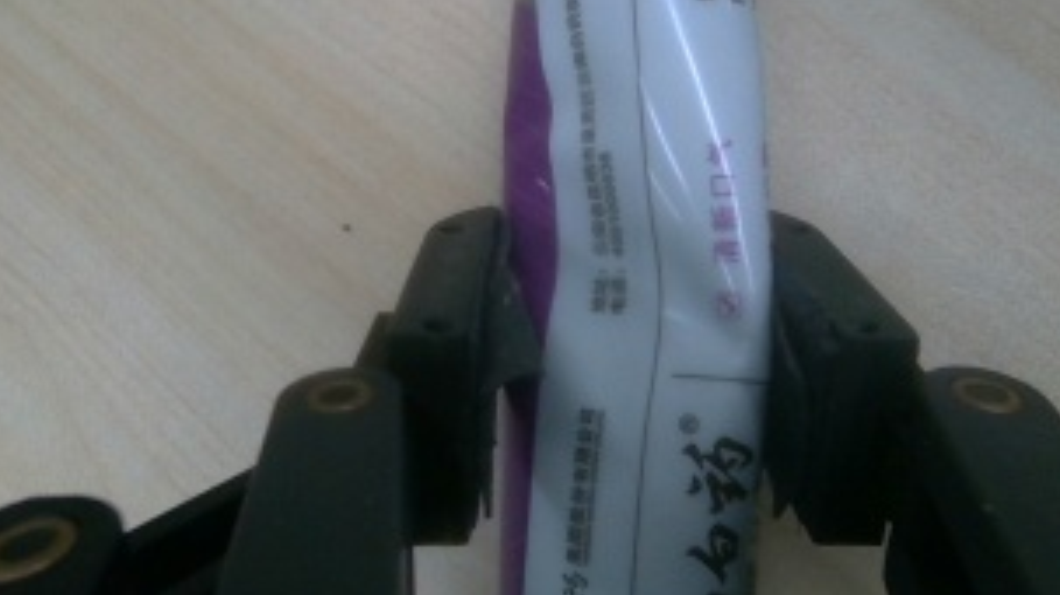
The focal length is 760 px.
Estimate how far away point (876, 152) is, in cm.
11.4
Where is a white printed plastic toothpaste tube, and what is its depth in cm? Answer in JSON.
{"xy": [634, 173], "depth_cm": 7.9}
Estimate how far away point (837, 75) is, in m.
0.115
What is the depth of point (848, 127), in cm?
11.4
